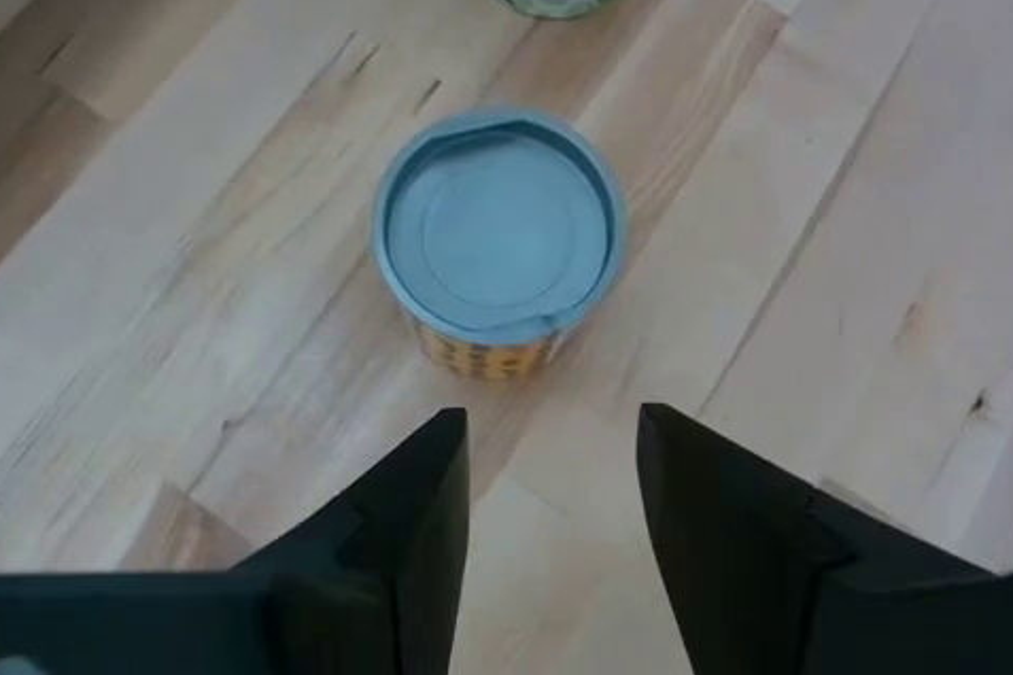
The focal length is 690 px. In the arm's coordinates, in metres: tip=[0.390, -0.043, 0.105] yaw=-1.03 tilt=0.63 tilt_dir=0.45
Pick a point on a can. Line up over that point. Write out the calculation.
Can: at (500, 240)
Where the gripper would land: (498, 476)
Error right in the picture ~ -0.003 m
Error up in the picture ~ 0.058 m
Picture right, in the arm's axes = (cos(yaw), sin(yaw)) = (cos(-1.03), sin(-1.03)) = (0.515, -0.857)
Picture up, in the arm's axes = (-sin(yaw), cos(yaw)) = (0.857, 0.515)
Move = error right * picture right + error up * picture up = -0.003 * (0.515, -0.857) + 0.058 * (0.857, 0.515) = (0.048, 0.032) m
New position = tip + move = (0.390, -0.043) + (0.048, 0.032) = (0.438, -0.011) m
Distance to move = sqrt(0.048**2 + 0.032**2) = 0.058 m
Lined up to begin with (within 0.02 m)? 0.058 >= 0.02, so no
